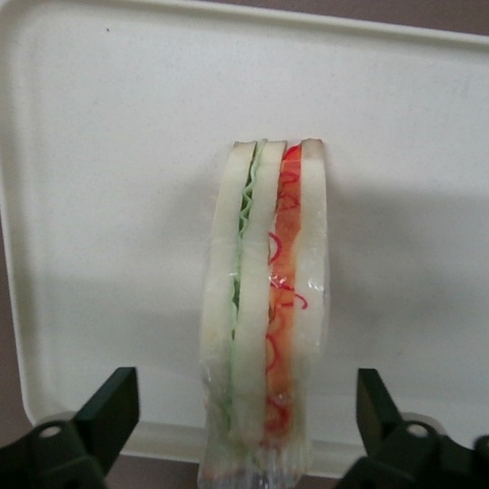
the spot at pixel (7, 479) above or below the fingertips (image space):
Below.
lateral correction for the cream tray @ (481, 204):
Right.
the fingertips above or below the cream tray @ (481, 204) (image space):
Below.
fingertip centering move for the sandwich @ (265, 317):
6 millimeters to the right, 27 millimeters up.
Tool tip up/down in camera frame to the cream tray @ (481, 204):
Up.
